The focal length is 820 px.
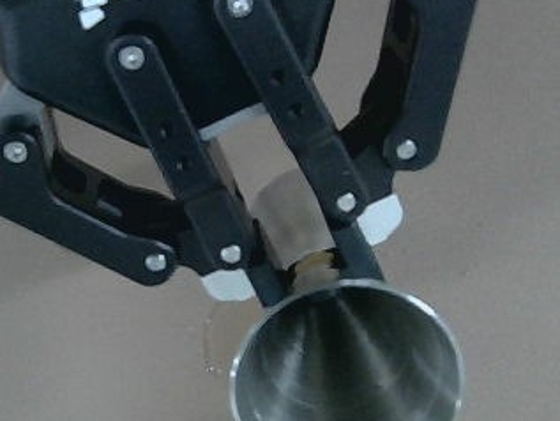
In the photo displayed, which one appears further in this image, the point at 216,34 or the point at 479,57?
the point at 479,57

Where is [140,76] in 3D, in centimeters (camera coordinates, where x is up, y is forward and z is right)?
(2.7, 16.6, -2.9)

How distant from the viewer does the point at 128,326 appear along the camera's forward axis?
35.1 centimetres

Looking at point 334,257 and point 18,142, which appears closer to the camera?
point 18,142

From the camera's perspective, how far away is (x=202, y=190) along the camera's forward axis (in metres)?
0.184

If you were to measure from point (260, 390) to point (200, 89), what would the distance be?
6.7 centimetres

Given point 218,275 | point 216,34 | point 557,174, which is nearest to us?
point 216,34

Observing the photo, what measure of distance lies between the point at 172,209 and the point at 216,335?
157mm

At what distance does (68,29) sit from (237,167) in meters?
0.190

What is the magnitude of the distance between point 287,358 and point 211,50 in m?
0.074

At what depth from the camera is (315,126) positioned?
0.584ft

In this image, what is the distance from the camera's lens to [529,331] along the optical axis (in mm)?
349

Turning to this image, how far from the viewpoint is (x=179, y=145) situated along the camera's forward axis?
0.176 m

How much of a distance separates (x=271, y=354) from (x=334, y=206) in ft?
0.123

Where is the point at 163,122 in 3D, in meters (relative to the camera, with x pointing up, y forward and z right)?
(0.019, 0.173, -0.025)

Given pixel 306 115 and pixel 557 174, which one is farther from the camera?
pixel 557 174

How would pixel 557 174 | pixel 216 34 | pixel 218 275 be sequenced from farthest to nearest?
pixel 557 174 > pixel 218 275 > pixel 216 34

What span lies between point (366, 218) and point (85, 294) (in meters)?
0.188

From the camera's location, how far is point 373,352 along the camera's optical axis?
0.191 m

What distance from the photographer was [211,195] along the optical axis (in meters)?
0.185

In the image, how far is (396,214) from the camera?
0.203 meters

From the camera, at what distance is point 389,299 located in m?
0.173

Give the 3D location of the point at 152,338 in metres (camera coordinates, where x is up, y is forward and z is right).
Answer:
(-0.056, 0.351, -0.055)
